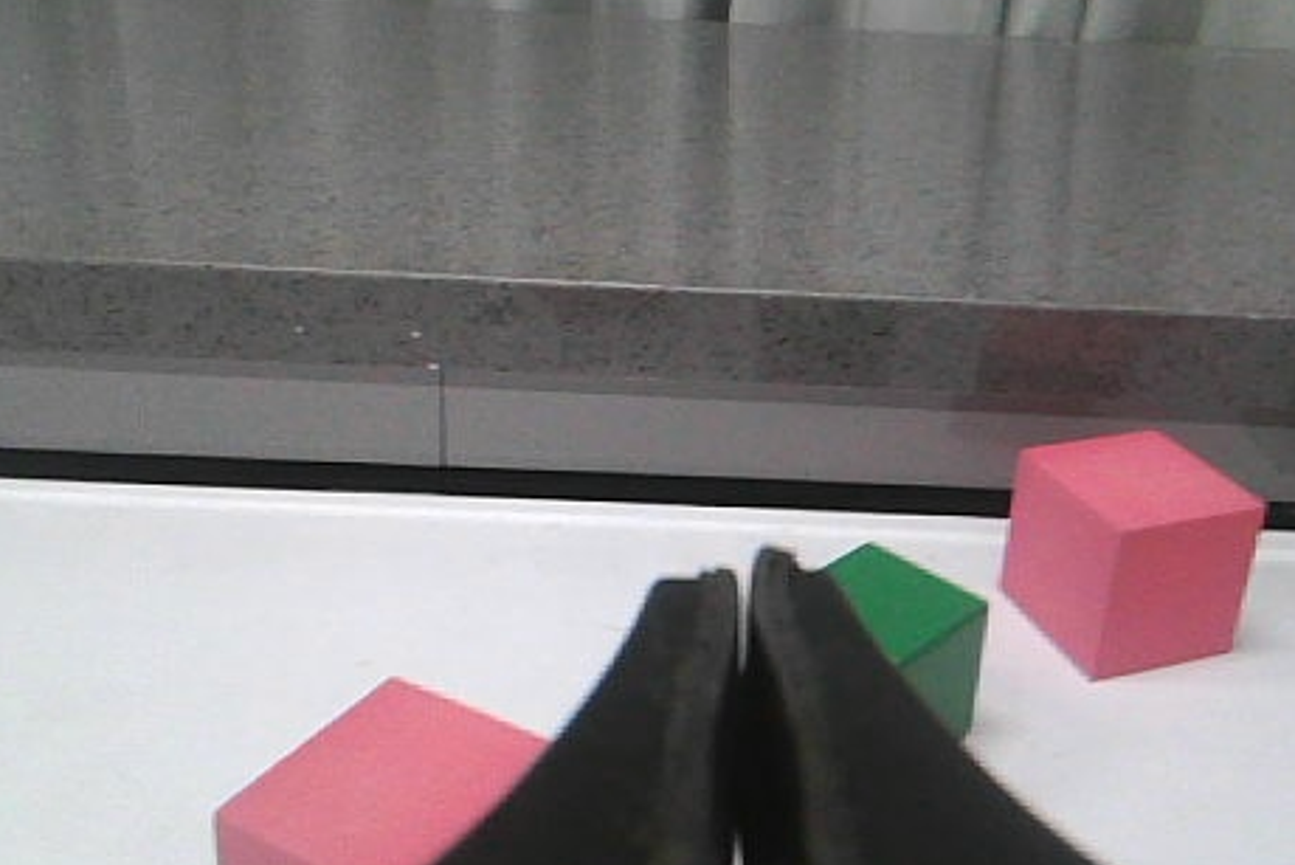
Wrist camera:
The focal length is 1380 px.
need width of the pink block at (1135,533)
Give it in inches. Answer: 3.2 in
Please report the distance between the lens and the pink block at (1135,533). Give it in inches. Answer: 17.9 in
